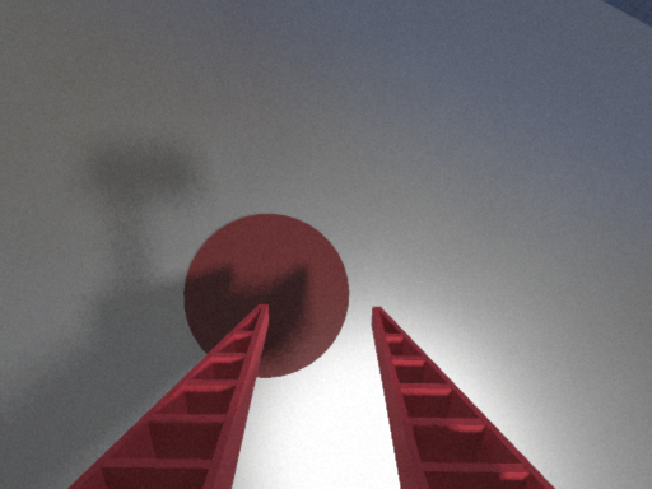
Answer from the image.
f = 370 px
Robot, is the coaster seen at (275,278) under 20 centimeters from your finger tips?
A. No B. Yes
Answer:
B.
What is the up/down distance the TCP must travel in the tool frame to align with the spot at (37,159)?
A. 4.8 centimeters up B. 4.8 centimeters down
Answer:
A.
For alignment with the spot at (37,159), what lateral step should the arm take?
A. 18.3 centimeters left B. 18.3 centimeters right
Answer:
A.
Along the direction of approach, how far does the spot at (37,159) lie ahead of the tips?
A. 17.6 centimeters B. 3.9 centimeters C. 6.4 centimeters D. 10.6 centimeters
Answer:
D.
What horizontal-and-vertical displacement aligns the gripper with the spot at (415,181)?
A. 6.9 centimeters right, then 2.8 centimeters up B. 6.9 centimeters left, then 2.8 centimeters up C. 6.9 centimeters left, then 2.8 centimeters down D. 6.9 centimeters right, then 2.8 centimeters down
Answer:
A.
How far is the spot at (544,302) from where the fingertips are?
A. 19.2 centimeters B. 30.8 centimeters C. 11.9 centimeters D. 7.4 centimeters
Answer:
A.
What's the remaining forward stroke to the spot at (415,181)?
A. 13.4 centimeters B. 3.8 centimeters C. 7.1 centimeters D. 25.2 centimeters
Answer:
A.
